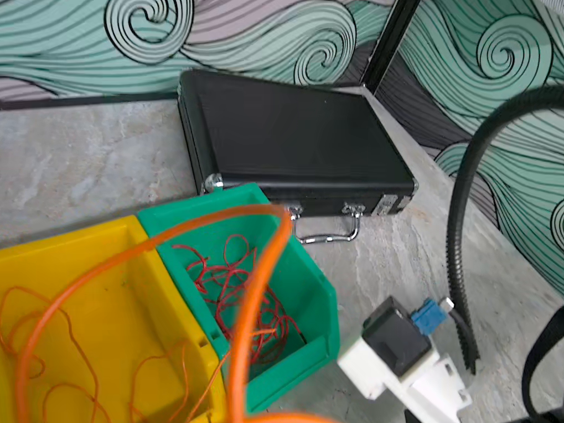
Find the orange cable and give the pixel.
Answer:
[238,336]

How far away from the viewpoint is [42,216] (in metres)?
0.400

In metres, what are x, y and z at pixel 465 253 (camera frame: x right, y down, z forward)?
(0.289, 0.063, 0.552)

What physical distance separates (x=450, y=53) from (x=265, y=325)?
24.15 inches

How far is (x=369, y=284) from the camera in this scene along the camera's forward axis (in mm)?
459

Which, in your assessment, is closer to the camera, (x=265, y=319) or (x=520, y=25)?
(x=265, y=319)

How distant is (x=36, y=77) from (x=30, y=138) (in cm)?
10.0

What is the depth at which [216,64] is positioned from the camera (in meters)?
0.639

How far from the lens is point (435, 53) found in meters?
0.728

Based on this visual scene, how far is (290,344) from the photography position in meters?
0.373

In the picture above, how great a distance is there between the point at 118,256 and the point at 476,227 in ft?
1.801

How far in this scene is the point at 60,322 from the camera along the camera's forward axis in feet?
1.098

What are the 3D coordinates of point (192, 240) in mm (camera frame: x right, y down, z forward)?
(-87, 29, 388)

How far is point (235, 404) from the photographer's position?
0.078 m

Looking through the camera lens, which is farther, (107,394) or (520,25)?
(520,25)

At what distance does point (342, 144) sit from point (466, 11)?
382 mm

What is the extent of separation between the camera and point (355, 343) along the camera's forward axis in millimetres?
198

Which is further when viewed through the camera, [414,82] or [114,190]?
[414,82]
